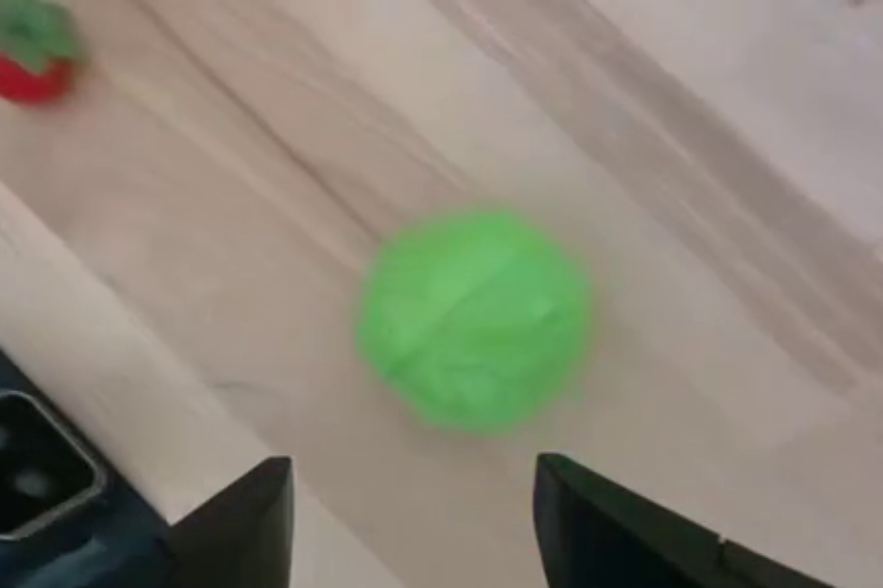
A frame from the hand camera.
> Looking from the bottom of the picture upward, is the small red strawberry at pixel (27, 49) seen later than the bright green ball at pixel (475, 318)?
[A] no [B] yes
B
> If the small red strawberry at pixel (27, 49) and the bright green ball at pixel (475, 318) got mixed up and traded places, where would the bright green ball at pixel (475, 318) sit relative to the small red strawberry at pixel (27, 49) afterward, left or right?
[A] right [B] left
B
